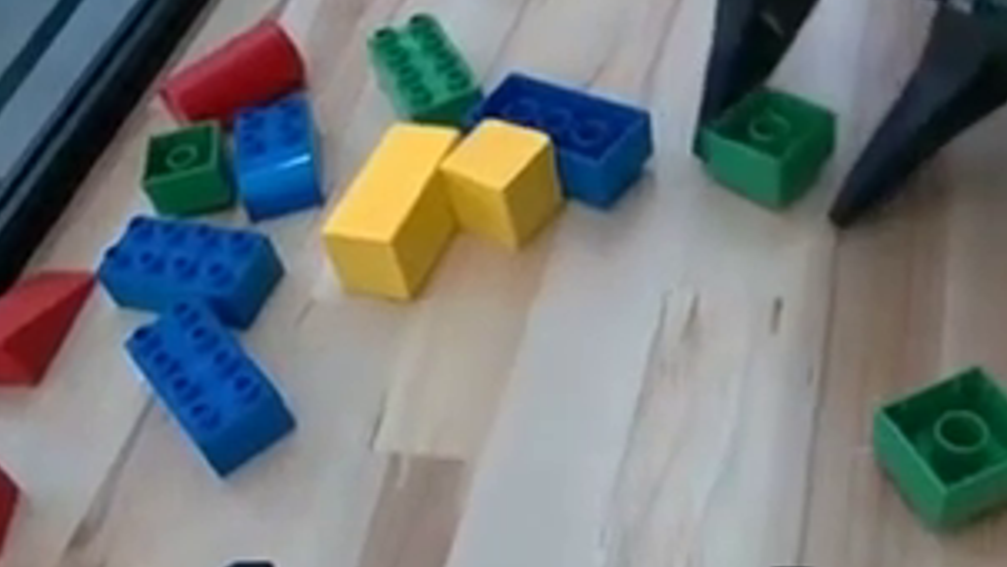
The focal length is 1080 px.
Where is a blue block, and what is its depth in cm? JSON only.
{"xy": [225, 401], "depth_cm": 35.5}
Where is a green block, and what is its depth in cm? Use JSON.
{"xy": [965, 451], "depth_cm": 27.8}
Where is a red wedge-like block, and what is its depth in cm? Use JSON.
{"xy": [1, 341], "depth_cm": 39.7}
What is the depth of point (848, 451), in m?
0.311
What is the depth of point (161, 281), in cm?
40.4
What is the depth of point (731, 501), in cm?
31.0
